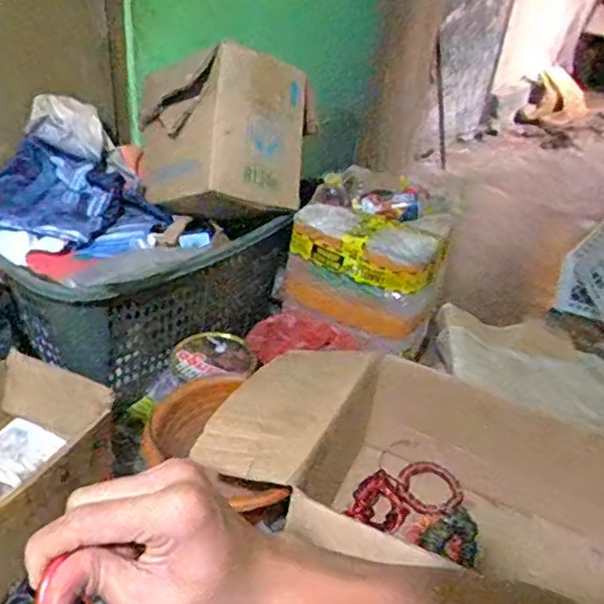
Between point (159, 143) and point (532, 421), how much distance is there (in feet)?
2.628

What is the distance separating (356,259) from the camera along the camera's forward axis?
108.9 centimetres

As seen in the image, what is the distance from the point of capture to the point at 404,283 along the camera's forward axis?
1072mm

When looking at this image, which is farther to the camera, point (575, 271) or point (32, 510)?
point (575, 271)

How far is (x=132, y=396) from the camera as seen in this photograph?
3.369ft

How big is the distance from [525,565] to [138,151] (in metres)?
0.979

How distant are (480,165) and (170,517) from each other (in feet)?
7.616

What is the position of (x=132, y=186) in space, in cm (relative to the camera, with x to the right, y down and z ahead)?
(-31.6, -21.5, 115.8)

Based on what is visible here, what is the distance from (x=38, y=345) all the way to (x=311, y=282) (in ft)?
1.590

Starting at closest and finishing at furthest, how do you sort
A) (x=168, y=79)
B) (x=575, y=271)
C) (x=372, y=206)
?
(x=168, y=79) → (x=372, y=206) → (x=575, y=271)

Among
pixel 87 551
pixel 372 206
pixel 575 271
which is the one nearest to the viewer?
pixel 87 551

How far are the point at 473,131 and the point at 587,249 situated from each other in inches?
57.45

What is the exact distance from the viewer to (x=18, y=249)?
102.1cm

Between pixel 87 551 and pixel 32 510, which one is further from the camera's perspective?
pixel 32 510

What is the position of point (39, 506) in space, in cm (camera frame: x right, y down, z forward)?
(-33.4, 26.1, 79.1)

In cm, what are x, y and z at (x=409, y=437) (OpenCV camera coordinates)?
(18.5, 23.3, 107.0)

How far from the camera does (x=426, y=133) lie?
233.5cm

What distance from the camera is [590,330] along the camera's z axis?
138.3 centimetres

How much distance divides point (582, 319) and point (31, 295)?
3.767 feet

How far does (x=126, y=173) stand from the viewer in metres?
1.169

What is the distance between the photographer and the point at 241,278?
3.924 ft

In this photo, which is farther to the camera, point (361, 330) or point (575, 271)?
point (575, 271)

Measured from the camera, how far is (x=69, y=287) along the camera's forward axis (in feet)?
2.972
